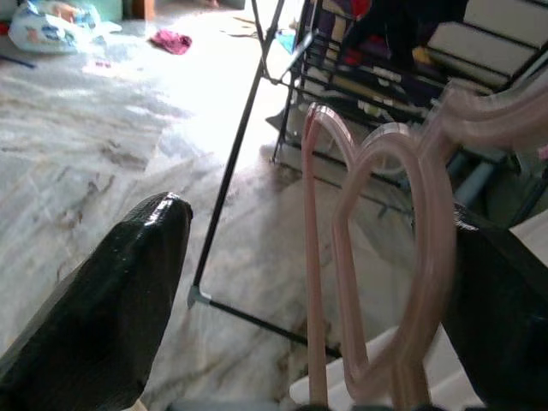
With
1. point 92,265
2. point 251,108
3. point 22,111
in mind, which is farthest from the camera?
point 22,111

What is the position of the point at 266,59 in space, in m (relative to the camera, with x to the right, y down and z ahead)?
(-0.013, -0.251, 0.607)

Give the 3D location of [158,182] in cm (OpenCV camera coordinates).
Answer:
(-37.3, -6.4, 112.0)

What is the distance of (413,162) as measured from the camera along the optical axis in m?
0.081

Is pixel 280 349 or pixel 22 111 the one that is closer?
pixel 280 349

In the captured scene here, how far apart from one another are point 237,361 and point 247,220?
1.404 ft

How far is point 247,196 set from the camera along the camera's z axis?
116.7 centimetres

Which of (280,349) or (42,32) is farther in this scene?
(42,32)

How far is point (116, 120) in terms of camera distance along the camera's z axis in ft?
4.247

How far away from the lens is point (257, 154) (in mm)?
1330

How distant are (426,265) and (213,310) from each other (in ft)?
2.787

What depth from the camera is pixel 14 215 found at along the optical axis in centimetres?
92.5

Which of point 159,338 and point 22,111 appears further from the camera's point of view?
point 22,111

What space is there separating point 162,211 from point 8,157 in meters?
1.259

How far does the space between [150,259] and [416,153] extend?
0.064 meters

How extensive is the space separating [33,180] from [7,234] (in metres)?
0.200

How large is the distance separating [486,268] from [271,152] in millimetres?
1308

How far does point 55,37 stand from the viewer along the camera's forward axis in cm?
146.6

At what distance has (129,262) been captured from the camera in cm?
6.4

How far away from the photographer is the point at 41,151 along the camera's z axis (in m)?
1.102

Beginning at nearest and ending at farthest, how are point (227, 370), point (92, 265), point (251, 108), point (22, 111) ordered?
point (92, 265)
point (251, 108)
point (227, 370)
point (22, 111)

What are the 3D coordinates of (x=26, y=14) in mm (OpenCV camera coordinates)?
(-1025, -782, 1438)

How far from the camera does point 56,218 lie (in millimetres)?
944
